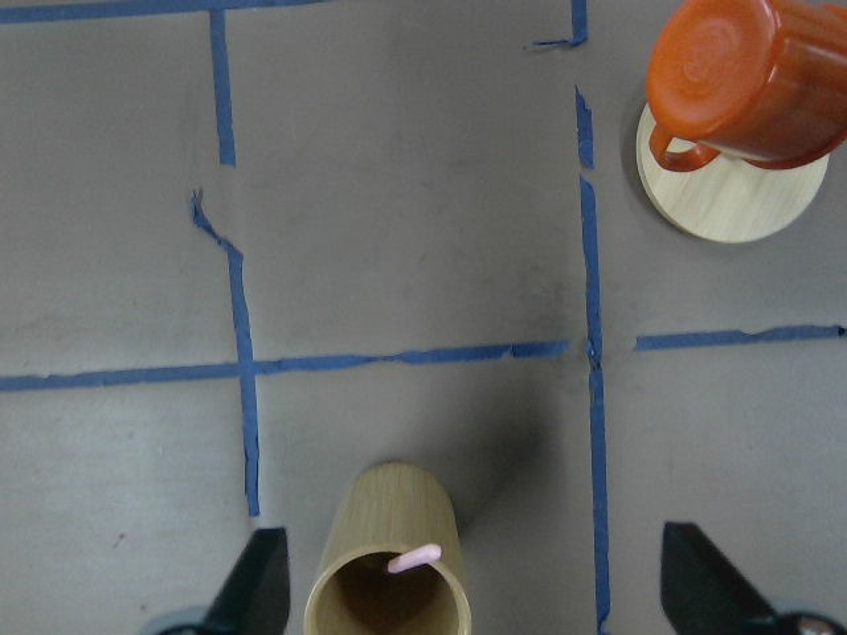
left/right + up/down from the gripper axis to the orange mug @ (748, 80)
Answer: Right by 11.9 centimetres / up by 14.7 centimetres
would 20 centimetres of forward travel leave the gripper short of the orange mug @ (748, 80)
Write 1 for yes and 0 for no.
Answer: 0
